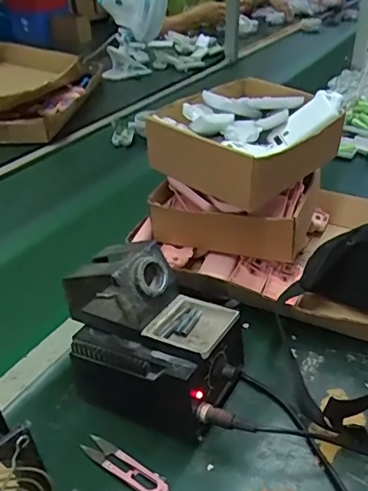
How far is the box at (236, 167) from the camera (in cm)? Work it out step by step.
Edges: (146, 142), (340, 142)
True size: about 26.6 cm
Size in pixels = 340 - 146 = 194 px
Focal length: about 500 px
Distance = focal length * true size / size in pixels = 500 * 26.6 / 194 = 68.6 cm
